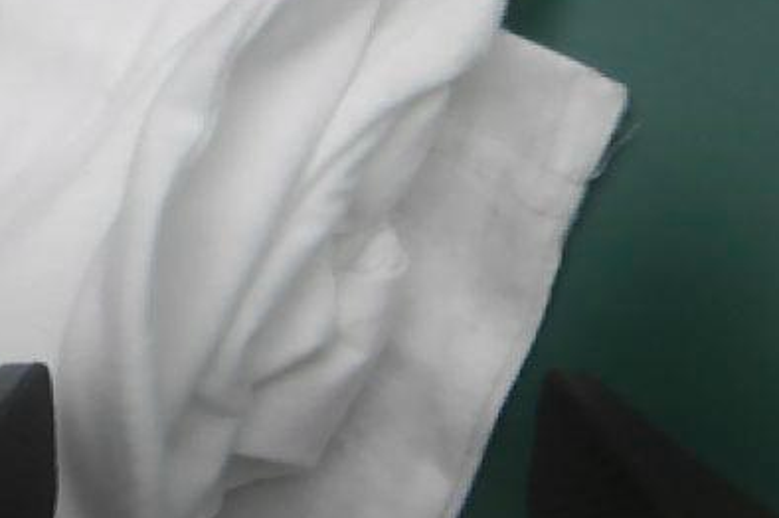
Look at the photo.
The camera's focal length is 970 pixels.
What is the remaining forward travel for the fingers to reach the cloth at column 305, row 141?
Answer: 4.1 centimeters from the fingertips.
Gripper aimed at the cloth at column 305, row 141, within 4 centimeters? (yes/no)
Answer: Yes.
